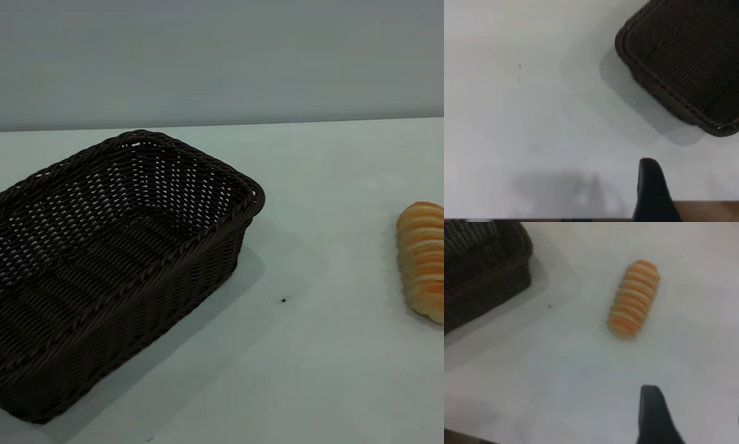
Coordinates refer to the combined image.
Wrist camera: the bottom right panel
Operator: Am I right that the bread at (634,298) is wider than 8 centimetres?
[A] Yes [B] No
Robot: [B] No
